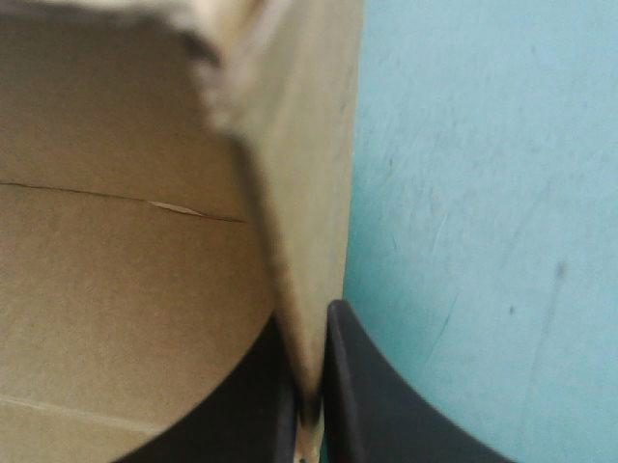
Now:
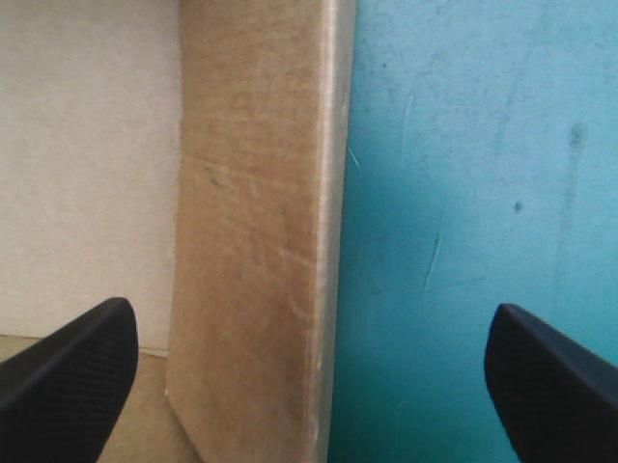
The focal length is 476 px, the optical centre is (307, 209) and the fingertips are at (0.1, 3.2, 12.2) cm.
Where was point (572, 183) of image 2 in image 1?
[554, 303]
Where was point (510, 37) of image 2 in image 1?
[523, 192]
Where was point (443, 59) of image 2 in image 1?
[473, 195]
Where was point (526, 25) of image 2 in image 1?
[535, 188]
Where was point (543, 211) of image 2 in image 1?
[530, 318]
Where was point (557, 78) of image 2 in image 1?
[552, 227]
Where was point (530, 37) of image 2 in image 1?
[537, 196]
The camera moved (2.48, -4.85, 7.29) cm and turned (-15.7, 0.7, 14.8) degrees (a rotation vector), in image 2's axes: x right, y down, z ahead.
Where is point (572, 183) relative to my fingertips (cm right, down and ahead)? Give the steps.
In image 1: (554, 303)
Lens distortion: small
Corrected for the turn = (554, 303) rotated by (15.7, -0.7, -14.8) degrees = (546, 107)
Shift in y = 107 - 183 = -76 px
Pixels from centre = 107 - 209 = -102 px
Depth = (focal length * move down - pixels from centre * move ahead) / shift = (476 * (-4.85) - (-102) * 7.29) / (-76) = (-2308.6 - (-743.58)) / (-76) = -1565.02 / (-76) = 20.6 cm
Right of the camera = (x - centre x) * depth / focal length = (572 - 307) * 20.6 / 476 = 11.5 cm
Down from the camera = (y - centre y) * depth / focal length = (183 - 209) * 20.6 / 476 = -1.1 cm
From the fingertips = (right, down, depth) - fingertips = (11.5, -1.1, 20.6) - (0.1, 3.2, 12.2) = (11.4, -4.3, 8.4) cm
Between the fingers? no
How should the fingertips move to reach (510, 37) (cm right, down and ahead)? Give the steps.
In image 1: (523, 192)
Lens distortion: small
Corrected for the turn = (523, 192) rotated by (15.7, -0.7, -14.8) degrees = (500, 0)
Shift in y = 0 - 37 = -37 px
Pixels from centre = 0 - 209 = -209 px
Depth = (focal length * move down - pixels from centre * move ahead) / shift = (476 * (-4.85) - (-209) * 7.29) / (-37) = (-2308.6 - (-1523.61)) / (-37) = -784.99 / (-37) = 21.2 cm
Right of the camera = (x - centre x) * depth / focal length = (510 - 307) * 21.2 / 476 = 9.0 cm
Down from the camera = (y - centre y) * depth / focal length = (37 - 209) * 21.2 / 476 = -7.7 cm
From the fingertips = (right, down, depth) - fingertips = (9.0, -7.7, 21.2) - (0.1, 3.2, 12.2) = (8.9, -10.9, 9.0) cm
Between the fingers? no
